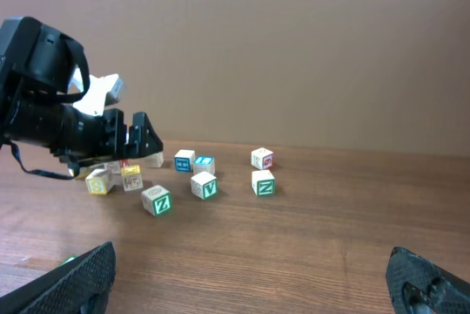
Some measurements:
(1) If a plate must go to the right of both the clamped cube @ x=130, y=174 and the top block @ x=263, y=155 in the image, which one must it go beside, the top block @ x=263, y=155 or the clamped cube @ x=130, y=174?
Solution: The top block.
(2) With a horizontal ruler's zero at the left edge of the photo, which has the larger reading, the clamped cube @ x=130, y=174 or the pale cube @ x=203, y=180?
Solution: The pale cube.
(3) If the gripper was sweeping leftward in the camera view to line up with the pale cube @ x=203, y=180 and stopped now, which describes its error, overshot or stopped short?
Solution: Stopped short.
